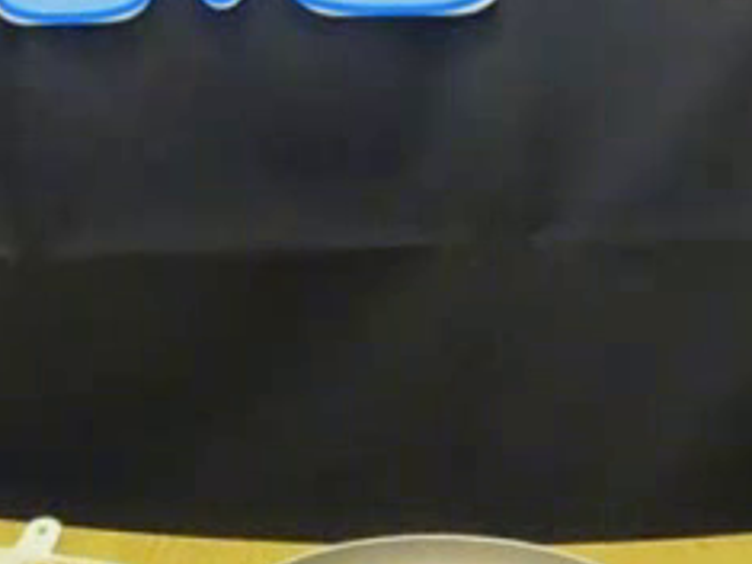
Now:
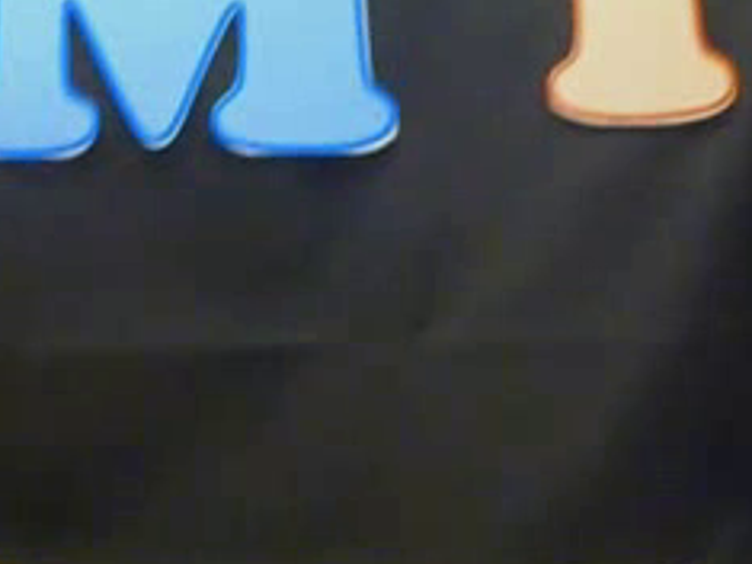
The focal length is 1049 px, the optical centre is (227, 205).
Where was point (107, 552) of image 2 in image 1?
[179, 494]
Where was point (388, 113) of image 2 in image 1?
out of view
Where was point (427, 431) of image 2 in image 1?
[551, 352]
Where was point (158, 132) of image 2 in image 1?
out of view
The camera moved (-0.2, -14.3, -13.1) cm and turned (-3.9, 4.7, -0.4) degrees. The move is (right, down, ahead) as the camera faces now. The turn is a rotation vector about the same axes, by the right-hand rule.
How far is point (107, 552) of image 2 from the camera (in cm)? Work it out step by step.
In image 1: (179, 494)
Lens distortion: too large to triangulate
Depth ≈ 83.9 cm
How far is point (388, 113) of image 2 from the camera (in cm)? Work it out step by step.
In image 1: out of view, so can't triangulate
Depth ≈ 80.4 cm
